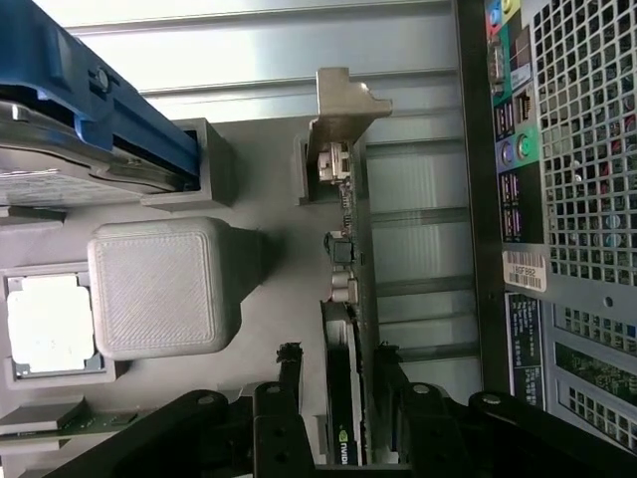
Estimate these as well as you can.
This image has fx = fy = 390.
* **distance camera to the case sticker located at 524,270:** 191 millimetres
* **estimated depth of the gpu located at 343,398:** 146 millimetres
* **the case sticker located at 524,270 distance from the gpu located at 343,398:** 112 millimetres
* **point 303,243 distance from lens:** 219 millimetres
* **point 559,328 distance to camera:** 199 millimetres
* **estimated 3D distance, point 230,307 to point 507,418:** 70 millimetres
